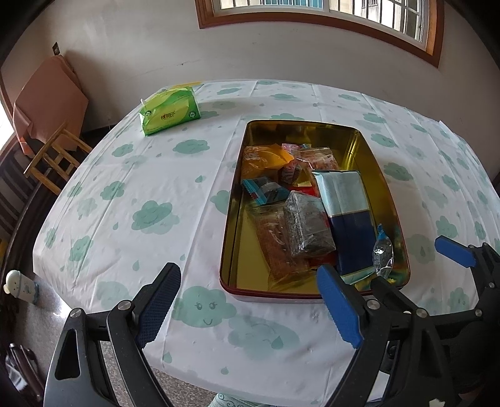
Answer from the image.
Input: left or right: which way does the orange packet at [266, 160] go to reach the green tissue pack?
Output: left
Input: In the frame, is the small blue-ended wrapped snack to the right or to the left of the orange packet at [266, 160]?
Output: right
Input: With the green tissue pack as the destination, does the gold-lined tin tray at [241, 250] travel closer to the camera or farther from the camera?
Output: farther
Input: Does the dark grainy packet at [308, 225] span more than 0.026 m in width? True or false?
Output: true
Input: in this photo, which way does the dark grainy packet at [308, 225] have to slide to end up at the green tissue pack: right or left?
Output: left
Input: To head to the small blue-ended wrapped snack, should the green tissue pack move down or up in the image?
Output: down
